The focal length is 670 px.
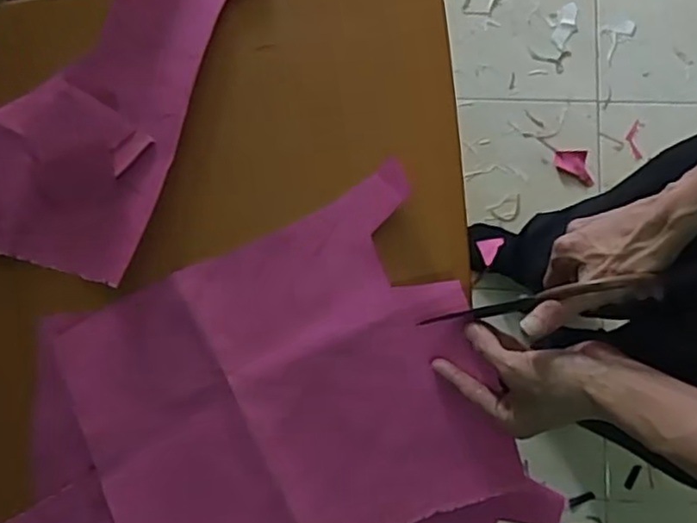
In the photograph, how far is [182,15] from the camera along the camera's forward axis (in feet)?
2.213

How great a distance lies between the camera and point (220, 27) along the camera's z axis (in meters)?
0.684

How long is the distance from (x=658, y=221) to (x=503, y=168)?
0.937 meters

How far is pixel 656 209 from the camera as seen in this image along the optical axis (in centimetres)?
47.0

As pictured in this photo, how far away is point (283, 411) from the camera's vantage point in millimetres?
605

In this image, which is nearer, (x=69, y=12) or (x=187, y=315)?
(x=187, y=315)

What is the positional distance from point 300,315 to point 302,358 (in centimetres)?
4.0

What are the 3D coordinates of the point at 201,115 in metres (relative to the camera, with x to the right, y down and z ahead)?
(-0.147, -0.146, 0.676)

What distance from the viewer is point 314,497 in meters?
0.592

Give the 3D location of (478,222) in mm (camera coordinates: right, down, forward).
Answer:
(268, -80, 1354)

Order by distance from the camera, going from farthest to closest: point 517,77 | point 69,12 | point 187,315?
point 517,77 → point 69,12 → point 187,315

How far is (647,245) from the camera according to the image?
46.8cm

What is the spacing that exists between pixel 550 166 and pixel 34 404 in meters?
1.073

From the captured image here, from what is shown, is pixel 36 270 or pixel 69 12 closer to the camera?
pixel 36 270

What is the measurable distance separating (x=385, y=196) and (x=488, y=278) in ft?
2.501

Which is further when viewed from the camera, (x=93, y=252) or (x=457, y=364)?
(x=93, y=252)

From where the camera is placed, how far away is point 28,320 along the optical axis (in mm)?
651

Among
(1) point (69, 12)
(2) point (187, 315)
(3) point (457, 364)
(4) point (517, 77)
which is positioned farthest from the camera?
(4) point (517, 77)

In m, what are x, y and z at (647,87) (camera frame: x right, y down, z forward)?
(0.639, -0.372, 1.389)

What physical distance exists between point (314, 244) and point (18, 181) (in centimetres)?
29.4

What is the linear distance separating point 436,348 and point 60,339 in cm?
35.2

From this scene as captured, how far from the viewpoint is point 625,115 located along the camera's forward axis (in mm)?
1383

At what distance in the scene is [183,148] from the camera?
0.675 m
